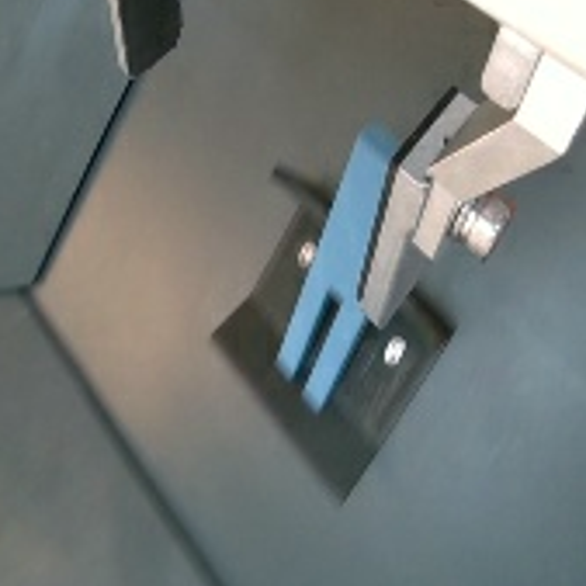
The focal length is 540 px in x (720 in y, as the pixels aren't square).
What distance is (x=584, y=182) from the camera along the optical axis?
332 mm

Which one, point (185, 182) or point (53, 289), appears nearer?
point (185, 182)

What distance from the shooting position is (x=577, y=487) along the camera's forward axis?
0.338 meters

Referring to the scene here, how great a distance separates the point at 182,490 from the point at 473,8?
333mm

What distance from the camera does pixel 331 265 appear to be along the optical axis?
31.3 centimetres

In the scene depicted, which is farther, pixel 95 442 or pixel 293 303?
pixel 95 442

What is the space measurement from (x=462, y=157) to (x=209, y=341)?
287mm

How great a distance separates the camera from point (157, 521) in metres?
0.421

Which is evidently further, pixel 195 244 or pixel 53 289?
pixel 53 289

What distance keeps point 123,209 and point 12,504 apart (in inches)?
7.73

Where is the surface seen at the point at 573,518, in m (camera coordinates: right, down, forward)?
(0.162, 0.098, 0.339)

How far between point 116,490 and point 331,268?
0.235 m

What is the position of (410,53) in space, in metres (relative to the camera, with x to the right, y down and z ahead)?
(0.077, -0.119, 0.363)

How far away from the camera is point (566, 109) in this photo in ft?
0.311

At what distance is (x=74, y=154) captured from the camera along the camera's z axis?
43.9 centimetres

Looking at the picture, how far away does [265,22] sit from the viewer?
0.396 metres

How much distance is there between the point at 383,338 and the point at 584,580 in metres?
0.151

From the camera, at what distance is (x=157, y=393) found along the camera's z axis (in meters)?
0.434

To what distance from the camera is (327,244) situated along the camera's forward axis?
0.308 meters

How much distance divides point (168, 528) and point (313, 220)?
213 millimetres

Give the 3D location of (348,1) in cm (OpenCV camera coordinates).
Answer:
(3.8, -15.2, 37.5)

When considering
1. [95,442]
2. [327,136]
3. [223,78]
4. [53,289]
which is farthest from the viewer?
[53,289]

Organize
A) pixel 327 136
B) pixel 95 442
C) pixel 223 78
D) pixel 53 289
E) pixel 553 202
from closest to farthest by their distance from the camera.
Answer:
pixel 553 202, pixel 327 136, pixel 223 78, pixel 95 442, pixel 53 289
